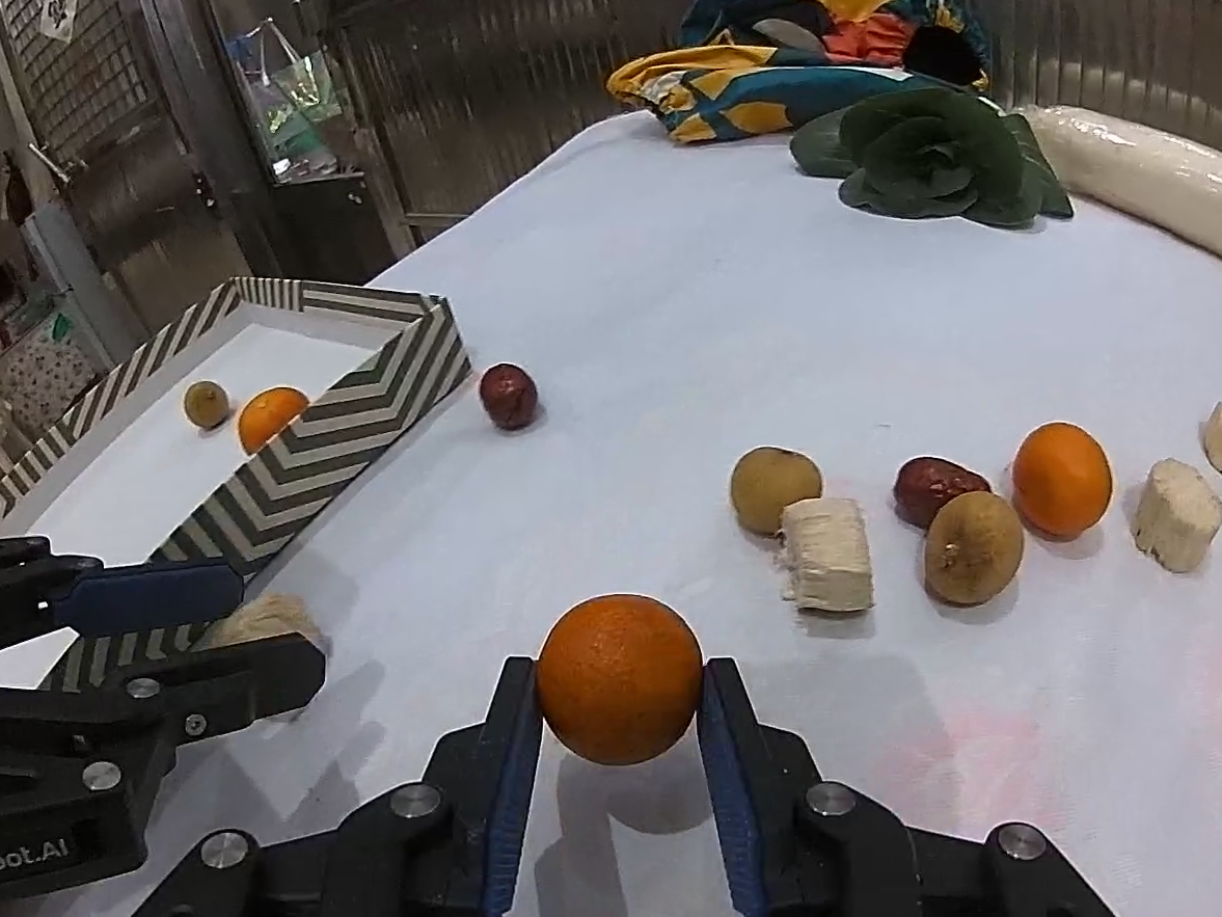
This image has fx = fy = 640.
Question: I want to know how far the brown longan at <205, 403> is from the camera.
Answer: I'd say 27 cm.

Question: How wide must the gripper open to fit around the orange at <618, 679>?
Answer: Roughly 3 cm.

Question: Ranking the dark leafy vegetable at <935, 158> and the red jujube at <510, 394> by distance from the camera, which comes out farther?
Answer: The farther one is the dark leafy vegetable.

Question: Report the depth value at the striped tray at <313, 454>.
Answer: Somewhere near 20 cm.

